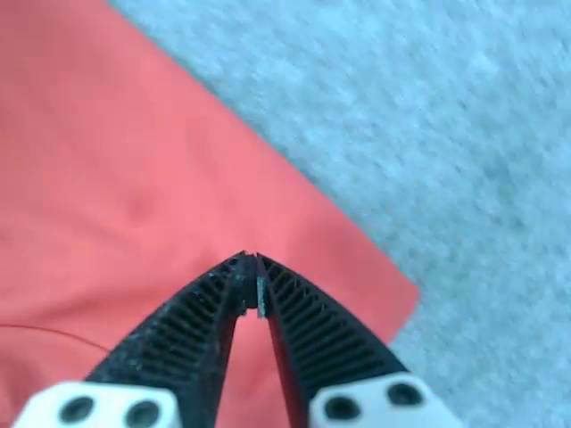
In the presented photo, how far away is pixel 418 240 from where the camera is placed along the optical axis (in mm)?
207

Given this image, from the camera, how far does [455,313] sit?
8.37 inches

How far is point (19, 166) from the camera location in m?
0.18

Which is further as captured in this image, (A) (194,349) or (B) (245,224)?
(B) (245,224)

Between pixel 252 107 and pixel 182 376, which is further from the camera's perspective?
pixel 252 107

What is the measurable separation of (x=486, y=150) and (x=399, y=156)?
0.05 metres

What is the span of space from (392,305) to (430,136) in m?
0.09

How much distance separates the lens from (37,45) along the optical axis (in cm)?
17.5

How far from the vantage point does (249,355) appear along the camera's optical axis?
0.20 metres

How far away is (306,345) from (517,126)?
0.18 m

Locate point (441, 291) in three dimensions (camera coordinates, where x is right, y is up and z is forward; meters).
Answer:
(0.083, -0.043, 0.211)

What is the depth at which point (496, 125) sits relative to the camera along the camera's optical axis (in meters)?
0.21

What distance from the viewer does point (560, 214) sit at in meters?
0.22

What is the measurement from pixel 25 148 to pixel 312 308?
0.15 metres

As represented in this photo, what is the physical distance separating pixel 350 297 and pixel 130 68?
150 mm

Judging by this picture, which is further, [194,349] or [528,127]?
[528,127]

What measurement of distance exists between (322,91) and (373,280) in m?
0.10

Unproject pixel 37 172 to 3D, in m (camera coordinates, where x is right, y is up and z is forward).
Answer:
(-0.107, 0.016, 0.180)

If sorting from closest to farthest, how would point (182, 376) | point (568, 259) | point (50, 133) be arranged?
point (182, 376) < point (50, 133) < point (568, 259)

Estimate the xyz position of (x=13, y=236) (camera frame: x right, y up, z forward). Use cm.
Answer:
(-11.9, -1.3, 18.1)

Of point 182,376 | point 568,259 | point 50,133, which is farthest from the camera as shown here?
point 568,259

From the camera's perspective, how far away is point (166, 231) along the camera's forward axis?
0.624ft

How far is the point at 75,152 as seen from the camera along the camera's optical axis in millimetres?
181
